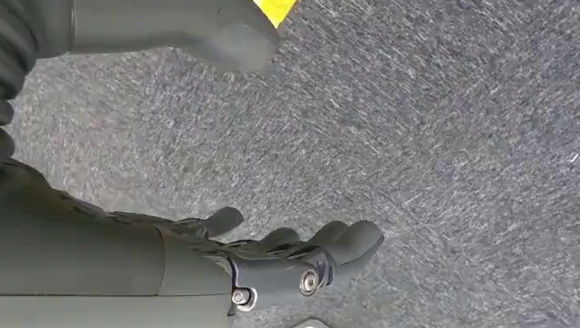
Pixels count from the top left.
closer to camera (the surface at 422,209 vs the surface at 366,301): surface at 422,209
closer to camera (the surface at 285,116 vs the surface at 296,11): surface at 296,11
closer to camera (the surface at 478,280 vs the surface at 545,1): surface at 545,1
Distance (the surface at 366,301, the surface at 285,116) (m): 0.567
distance from camera to the surface at 489,319 (m): 0.902
